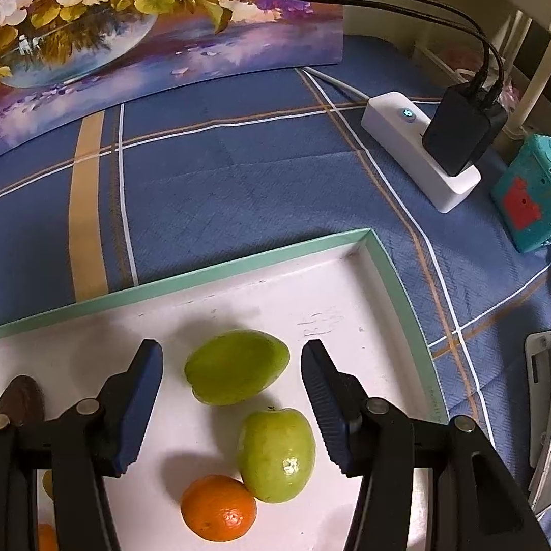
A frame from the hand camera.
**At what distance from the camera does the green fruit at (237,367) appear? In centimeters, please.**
14.4 cm

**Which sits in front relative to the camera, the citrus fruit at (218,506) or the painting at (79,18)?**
the citrus fruit

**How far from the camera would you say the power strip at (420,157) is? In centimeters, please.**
20.4 cm

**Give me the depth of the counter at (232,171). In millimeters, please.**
229 mm

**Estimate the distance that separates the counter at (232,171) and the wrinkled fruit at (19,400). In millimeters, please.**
218 mm

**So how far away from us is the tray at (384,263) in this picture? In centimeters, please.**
16.7 cm

